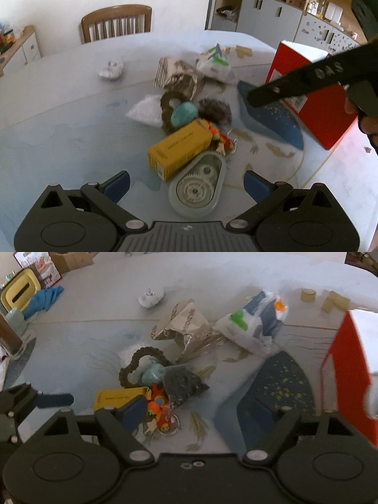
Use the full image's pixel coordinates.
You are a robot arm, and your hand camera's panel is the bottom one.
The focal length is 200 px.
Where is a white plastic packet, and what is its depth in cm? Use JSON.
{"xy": [254, 325], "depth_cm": 25.0}
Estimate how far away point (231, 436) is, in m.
0.212
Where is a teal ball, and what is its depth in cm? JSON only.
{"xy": [154, 374], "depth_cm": 24.7}
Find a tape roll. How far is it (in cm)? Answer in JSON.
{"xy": [307, 294], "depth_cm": 32.2}
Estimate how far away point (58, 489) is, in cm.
3.2
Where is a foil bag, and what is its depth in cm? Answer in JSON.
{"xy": [185, 327], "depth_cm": 26.6}
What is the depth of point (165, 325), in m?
0.285
